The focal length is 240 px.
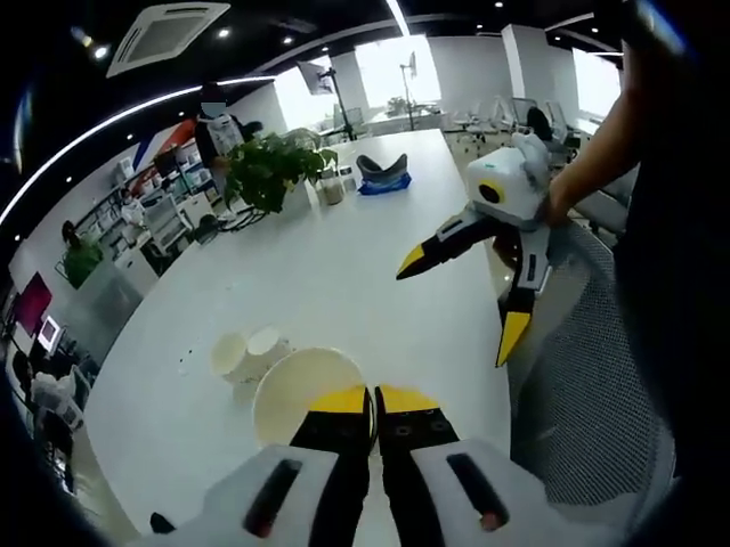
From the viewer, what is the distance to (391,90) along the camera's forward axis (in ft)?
13.47

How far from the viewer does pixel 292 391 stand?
117 millimetres

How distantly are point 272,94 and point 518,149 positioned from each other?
646.3cm

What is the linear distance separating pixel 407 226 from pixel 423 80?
17.088ft

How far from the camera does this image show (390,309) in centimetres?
39.3

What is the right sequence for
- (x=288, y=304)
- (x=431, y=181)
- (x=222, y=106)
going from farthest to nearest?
(x=222, y=106) > (x=431, y=181) > (x=288, y=304)

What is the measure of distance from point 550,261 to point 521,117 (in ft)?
9.66

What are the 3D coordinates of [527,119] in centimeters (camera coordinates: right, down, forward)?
(177.5, -173.3, 186.6)

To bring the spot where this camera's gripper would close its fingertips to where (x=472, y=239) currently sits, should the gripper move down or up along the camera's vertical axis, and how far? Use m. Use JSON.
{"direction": "up", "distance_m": 0.088}

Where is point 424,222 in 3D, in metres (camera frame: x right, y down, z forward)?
(0.133, -0.122, 0.569)

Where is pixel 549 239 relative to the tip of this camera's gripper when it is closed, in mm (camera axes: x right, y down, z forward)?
(172, -82, 56)

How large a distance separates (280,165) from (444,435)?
2.425 feet

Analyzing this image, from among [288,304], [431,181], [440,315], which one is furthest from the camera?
[431,181]

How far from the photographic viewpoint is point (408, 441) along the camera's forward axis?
6.0cm

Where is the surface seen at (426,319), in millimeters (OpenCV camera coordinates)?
(86, 72, 360)

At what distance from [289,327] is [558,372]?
0.44 metres

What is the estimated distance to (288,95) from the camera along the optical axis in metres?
4.32

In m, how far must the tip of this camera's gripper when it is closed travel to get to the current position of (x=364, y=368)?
0.21

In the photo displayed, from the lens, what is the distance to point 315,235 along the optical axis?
2.117ft

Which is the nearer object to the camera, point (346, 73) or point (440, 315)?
point (440, 315)

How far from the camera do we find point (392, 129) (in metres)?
2.98

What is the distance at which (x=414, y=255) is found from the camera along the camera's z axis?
0.934 feet

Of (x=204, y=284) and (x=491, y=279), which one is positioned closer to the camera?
(x=491, y=279)

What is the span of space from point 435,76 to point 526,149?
18.077 ft

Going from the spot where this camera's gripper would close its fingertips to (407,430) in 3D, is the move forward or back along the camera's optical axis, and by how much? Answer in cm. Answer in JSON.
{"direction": "back", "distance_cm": 5.7}

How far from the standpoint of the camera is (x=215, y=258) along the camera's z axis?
0.72 meters

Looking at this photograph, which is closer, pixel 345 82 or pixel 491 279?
pixel 491 279
